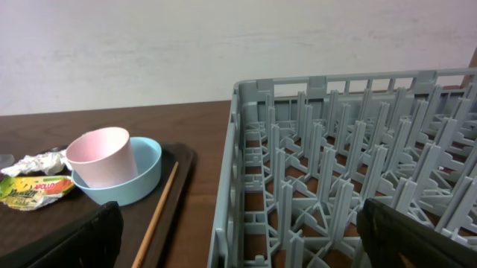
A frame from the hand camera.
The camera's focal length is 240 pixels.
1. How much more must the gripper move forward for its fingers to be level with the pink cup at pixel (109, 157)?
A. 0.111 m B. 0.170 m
B.
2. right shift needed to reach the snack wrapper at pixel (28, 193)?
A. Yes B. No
B.
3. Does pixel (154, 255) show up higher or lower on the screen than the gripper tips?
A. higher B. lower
B.
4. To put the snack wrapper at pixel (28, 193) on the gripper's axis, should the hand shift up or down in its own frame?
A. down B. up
A.
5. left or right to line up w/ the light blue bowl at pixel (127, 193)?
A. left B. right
A.
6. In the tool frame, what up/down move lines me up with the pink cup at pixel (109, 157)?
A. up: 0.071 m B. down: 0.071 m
B.
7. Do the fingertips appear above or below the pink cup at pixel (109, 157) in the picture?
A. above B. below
B.
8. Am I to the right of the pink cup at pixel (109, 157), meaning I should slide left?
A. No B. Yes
B.
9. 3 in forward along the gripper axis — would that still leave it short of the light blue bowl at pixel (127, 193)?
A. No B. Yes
B.
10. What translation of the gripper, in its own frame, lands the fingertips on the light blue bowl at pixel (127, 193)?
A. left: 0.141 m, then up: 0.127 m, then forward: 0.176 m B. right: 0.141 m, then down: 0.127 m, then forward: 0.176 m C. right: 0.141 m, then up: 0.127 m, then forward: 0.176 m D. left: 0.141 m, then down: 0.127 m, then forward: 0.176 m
D.
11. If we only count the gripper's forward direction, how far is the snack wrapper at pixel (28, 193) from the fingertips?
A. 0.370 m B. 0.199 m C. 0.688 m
B.
